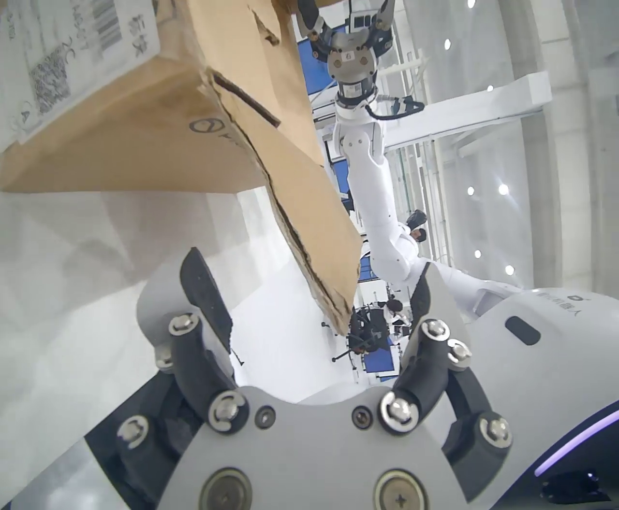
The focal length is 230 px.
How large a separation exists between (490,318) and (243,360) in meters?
1.43

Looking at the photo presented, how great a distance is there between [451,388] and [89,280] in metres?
0.23

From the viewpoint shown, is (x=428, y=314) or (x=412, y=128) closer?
(x=428, y=314)

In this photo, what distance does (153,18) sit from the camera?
76mm

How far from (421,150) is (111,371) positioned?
22.382 ft

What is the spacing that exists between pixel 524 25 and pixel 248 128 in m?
5.96

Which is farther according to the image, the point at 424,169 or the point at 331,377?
the point at 424,169

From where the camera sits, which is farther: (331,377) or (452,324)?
(331,377)

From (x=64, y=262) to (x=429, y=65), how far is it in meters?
6.88

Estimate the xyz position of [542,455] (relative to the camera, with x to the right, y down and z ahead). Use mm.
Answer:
(244, 217, 214)

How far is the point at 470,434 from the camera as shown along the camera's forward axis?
0.204 feet

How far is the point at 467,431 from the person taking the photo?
65mm

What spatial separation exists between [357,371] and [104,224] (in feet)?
15.16

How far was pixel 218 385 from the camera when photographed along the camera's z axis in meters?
0.07

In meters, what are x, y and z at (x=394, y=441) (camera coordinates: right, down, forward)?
(0.019, 0.045, 0.053)

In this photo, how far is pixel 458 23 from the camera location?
406.7 centimetres

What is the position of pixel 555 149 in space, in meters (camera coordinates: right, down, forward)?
(4.040, -1.784, 3.555)

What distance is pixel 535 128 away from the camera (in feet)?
12.68

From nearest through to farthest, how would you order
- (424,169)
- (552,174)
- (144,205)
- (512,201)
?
(144,205) → (552,174) → (512,201) → (424,169)

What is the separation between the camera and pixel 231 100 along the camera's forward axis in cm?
9.8

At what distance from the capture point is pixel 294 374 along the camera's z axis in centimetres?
206.3

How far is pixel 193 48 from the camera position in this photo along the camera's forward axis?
0.259 ft

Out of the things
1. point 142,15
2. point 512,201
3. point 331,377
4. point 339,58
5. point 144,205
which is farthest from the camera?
point 512,201
